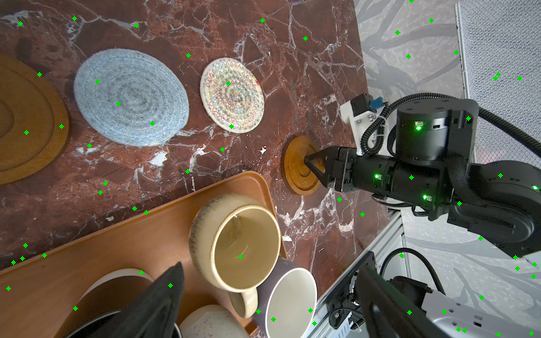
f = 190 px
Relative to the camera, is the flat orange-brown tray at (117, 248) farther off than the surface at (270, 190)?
No
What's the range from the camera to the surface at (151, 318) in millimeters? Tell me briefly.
It's about 71 millimeters away.
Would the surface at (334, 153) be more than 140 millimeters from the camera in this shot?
Yes
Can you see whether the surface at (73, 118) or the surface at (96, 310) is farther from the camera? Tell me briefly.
The surface at (73, 118), it's more distant.
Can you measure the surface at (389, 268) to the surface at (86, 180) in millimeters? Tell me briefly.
Just about 733 millimeters.
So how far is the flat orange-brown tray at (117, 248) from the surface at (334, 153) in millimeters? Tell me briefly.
Looks like 306 millimeters.
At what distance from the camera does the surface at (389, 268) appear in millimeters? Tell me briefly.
584 millimeters or so.
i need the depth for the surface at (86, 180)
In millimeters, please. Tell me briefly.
Close to 198 millimeters.
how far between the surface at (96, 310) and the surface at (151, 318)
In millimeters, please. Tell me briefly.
That's roughly 108 millimeters.
